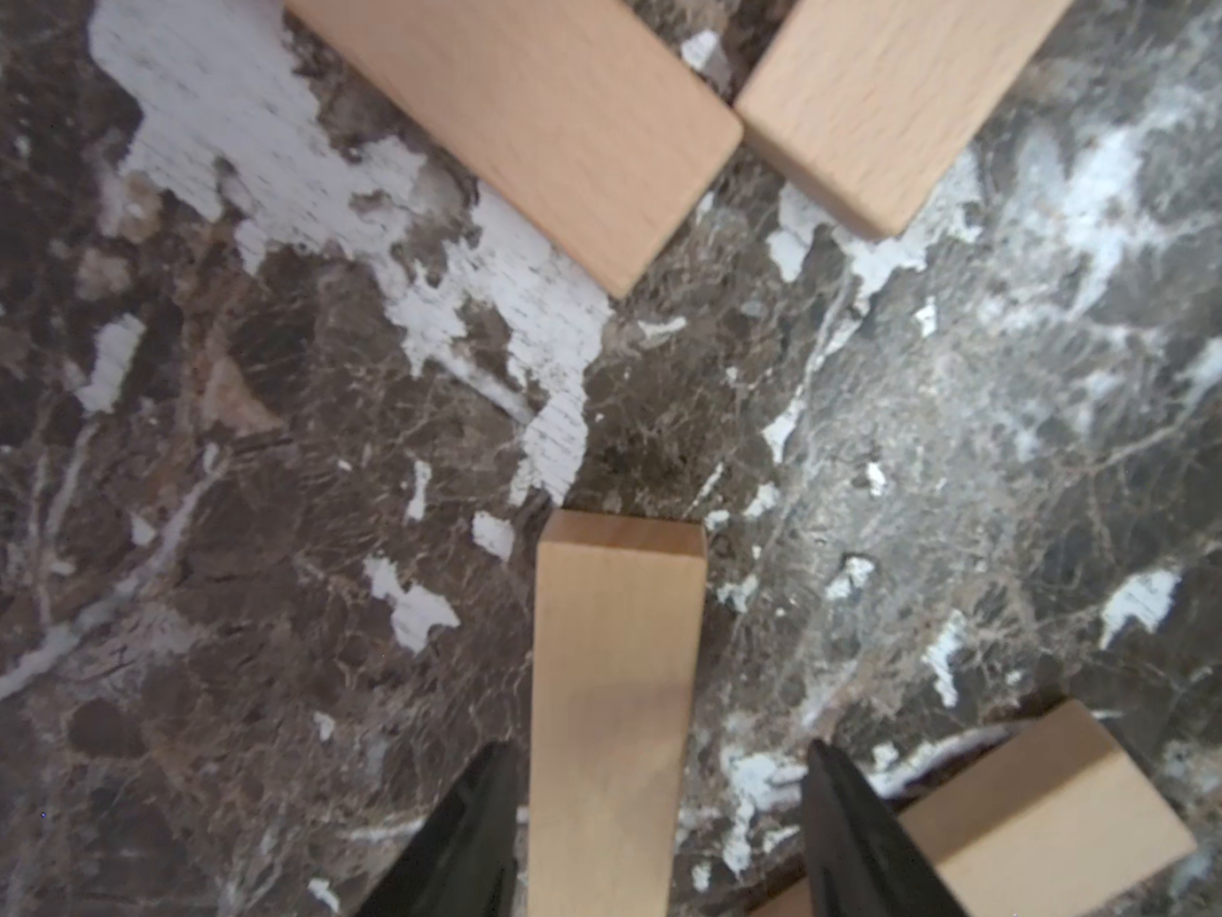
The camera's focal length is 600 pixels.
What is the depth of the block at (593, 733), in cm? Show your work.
Actual size ≈ 2.8 cm
Edges: (532, 727), (685, 744)
Size in the image = √((685 - 532)² + (744 - 727)²) = 154 px
Depth = focal length × actual size / size in the image = 600 × 2.8 / 154 = 10.9 cm
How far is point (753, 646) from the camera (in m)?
0.120
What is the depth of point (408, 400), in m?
0.109
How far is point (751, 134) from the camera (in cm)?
8.6
